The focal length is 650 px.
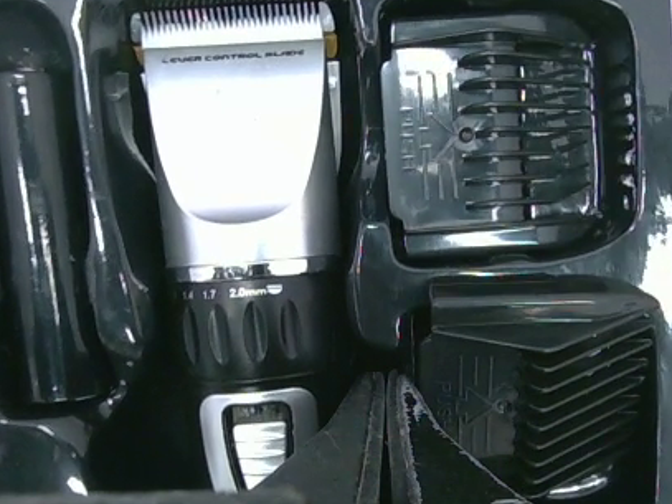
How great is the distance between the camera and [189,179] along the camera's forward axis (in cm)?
13.6

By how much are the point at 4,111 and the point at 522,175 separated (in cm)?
10.2

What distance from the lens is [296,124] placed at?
138 mm

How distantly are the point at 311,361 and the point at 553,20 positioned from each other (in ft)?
0.28

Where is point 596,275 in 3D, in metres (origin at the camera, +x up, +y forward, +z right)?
(-0.005, 0.129, 0.053)

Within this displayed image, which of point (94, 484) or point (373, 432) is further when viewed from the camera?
point (94, 484)

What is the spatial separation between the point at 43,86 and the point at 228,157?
1.44 inches

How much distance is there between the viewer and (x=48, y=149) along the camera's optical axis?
0.13 metres

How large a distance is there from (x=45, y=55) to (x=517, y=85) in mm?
92

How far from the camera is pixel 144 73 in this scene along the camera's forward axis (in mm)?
142

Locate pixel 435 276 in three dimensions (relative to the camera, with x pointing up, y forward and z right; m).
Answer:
(-0.005, 0.131, 0.020)

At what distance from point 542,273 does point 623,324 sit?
1.9 cm

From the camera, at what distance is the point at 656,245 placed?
12.6 centimetres

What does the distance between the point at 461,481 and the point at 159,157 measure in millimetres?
91

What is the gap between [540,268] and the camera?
0.428 feet

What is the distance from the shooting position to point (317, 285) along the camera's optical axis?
13.4 centimetres

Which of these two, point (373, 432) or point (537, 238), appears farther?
point (537, 238)

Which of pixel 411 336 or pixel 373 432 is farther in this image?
pixel 411 336

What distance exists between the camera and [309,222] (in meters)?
0.14

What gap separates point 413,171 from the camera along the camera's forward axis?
0.435 ft

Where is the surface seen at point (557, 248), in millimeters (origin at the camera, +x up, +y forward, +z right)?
(1, 132, 46)
